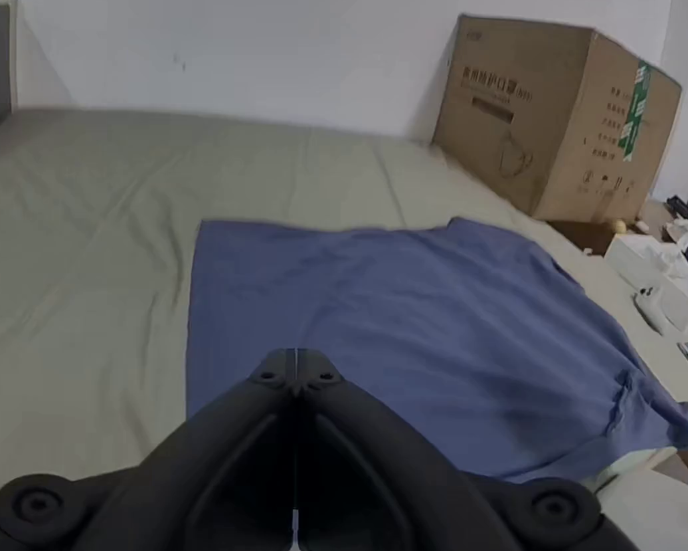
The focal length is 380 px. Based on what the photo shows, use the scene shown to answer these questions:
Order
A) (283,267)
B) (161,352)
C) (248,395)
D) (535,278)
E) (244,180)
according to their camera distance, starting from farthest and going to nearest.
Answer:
(244,180) → (535,278) → (283,267) → (161,352) → (248,395)

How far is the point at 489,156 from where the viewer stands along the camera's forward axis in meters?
1.037

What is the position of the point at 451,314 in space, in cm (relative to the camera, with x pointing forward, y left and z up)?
(49.4, -14.3, -5.5)

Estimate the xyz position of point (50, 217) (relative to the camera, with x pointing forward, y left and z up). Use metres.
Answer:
(0.456, 0.448, 0.066)

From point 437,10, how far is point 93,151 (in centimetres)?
116.3

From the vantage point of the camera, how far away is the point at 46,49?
0.773m

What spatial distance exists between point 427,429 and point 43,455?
1.107 ft

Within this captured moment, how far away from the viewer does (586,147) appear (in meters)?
0.793

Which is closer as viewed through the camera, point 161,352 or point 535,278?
point 161,352

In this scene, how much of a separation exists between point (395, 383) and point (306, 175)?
54.8 cm

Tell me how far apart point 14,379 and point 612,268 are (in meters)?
1.056

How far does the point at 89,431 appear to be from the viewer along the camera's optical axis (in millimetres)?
259

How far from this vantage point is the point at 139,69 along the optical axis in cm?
91.9

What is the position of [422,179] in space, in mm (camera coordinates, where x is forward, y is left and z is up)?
(939, -205, 241)

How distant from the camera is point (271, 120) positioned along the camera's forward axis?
1140 mm

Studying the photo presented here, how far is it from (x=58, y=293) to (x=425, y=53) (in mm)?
1276

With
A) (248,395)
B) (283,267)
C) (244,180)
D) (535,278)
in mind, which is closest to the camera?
(248,395)

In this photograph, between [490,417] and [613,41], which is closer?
[490,417]

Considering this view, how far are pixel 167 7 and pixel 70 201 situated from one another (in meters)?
0.753

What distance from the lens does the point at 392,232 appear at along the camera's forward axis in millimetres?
646

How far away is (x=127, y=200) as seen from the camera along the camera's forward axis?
550 mm

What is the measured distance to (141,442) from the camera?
270mm

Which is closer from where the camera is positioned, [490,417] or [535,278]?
[490,417]
